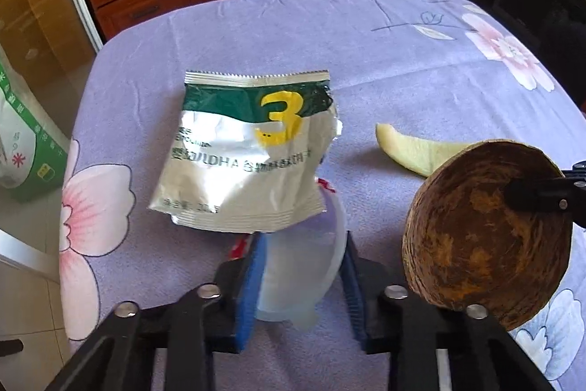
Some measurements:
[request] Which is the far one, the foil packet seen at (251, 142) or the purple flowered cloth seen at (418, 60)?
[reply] The purple flowered cloth
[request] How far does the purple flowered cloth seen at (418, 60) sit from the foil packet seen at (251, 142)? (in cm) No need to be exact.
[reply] 18 cm
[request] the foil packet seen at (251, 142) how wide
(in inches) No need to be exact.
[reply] 3 in
